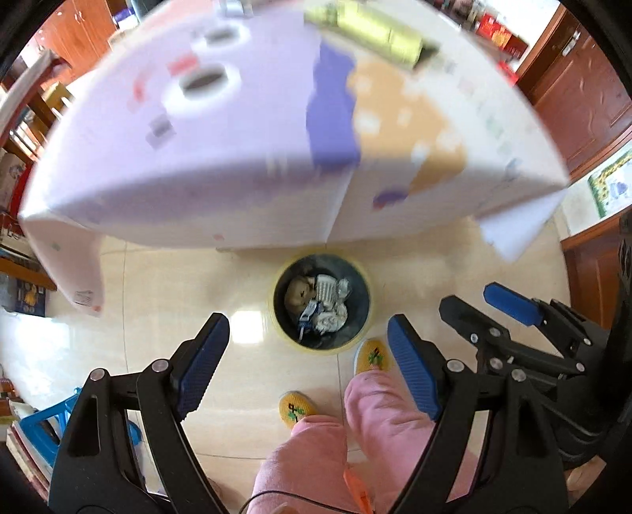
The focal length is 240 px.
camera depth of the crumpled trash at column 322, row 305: 27.3 inches.
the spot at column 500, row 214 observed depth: 11.3 inches.
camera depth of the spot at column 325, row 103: 6.6 inches.
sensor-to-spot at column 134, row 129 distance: 6.1 inches.
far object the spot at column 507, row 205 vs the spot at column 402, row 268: The spot at column 402, row 268.
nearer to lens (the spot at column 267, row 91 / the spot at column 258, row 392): The spot at column 267, row 91.
